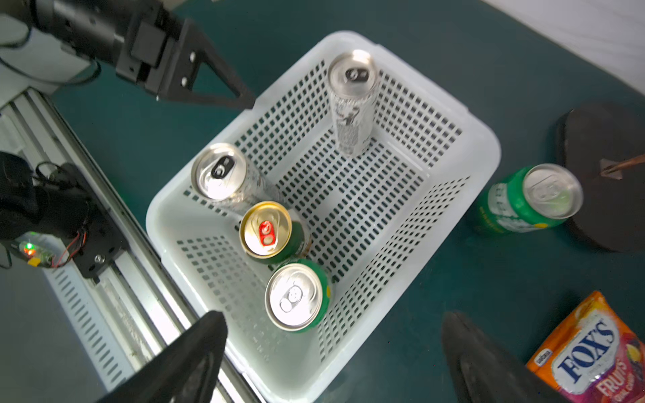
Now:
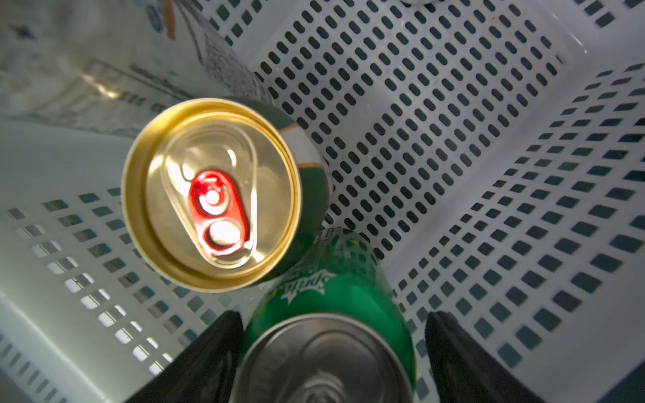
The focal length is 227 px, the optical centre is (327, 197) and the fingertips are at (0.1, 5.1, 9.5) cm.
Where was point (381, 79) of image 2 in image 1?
[337, 188]
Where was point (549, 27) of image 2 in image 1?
[412, 166]
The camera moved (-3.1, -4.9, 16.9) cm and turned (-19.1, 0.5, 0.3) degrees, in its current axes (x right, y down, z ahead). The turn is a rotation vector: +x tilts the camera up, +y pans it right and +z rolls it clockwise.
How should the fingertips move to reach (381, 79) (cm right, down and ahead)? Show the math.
Same point in image 1: (337, 188)
Lens distortion: small
With the camera's turn undone = (337, 188) rotated by (19.1, -0.5, -0.3) degrees = (335, 108)
Parallax in x = 335 − 381 = -46 px
Pixels from centre = 335 − 327 = 8 px
Depth = (focal length × move right − pixels from centre × move ahead) ÷ parallax = (227 × (-3.1) − 8 × 16.9) ÷ (-46) = (-703.7 − 135.2) ÷ (-46) = -838.9 ÷ (-46) = 18.2 cm
Right of the camera ≈ 4.3 cm
Down from the camera ≈ -8.8 cm
Offset = (right, down, depth) − fingertips = (4.3, -8.8, 18.2) − (0.1, 5.1, 9.5) = (4.2, -13.9, 8.7) cm
Between the fingers? no
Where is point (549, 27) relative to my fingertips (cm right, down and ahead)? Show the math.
Same point in image 1: (412, 166)
Lens distortion: small
With the camera's turn undone = (412, 166) rotated by (19.1, -0.5, -0.3) degrees = (419, 82)
Parallax in x = 419 − 549 = -130 px
Pixels from centre = 419 − 327 = 92 px
Depth = (focal length × move right − pixels from centre × move ahead) ÷ parallax = (227 × (-3.1) − 92 × 16.9) ÷ (-130) = (-703.7 − 1554.8) ÷ (-130) = -2258.5 ÷ (-130) = 17.4 cm
Right of the camera ≈ 17.1 cm
Down from the camera ≈ -12.3 cm
Offset = (right, down, depth) − fingertips = (17.1, -12.3, 17.4) − (0.1, 5.1, 9.5) = (17.0, -17.4, 7.9) cm
Between the fingers? no
